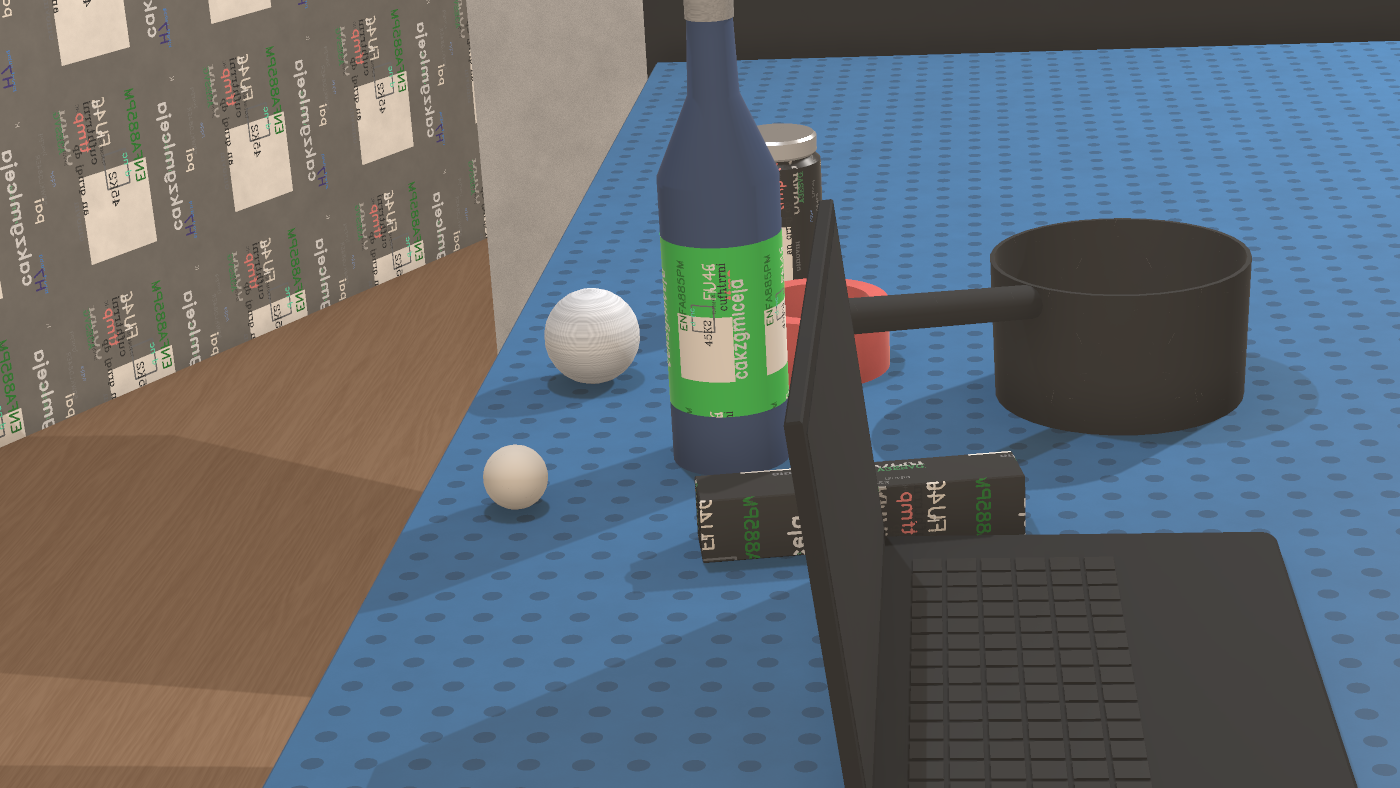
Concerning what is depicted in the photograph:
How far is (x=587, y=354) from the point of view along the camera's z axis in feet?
5.36

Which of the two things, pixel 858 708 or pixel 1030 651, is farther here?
pixel 1030 651

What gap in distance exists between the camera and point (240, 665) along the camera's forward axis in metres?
3.35

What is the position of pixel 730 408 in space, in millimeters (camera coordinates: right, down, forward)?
(19, 9, 1482)

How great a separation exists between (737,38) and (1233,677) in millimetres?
1516

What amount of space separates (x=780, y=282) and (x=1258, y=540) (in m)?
0.34

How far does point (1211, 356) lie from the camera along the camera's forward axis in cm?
152.1

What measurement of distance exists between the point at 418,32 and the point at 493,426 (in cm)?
346.2

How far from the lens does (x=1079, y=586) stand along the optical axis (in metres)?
1.29

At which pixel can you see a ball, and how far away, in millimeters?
(592, 335), 1630 millimeters

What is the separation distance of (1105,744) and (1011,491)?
0.880 feet

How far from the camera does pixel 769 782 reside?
3.740ft

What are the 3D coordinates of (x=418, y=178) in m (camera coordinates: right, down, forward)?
(-0.593, -0.454, 5.020)

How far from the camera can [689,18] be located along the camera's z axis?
56.10 inches

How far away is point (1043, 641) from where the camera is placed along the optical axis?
48.59 inches

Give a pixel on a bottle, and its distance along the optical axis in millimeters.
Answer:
(722, 266), 1449 millimeters

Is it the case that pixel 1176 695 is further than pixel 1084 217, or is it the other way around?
pixel 1084 217

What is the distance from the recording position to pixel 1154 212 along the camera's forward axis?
1.98 m

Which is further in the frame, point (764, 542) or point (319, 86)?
point (319, 86)
